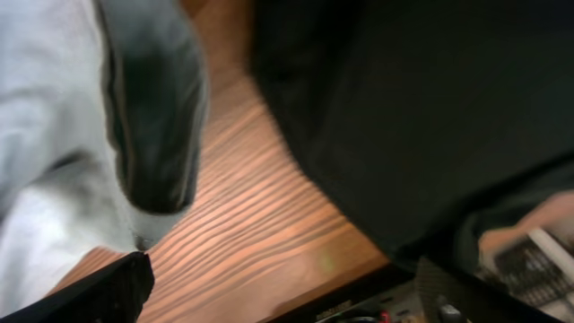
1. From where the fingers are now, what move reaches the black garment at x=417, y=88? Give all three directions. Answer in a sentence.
For the tool tip to get to the black garment at x=417, y=88, move it 0.087 m to the right, 0.035 m up and 0.122 m forward.
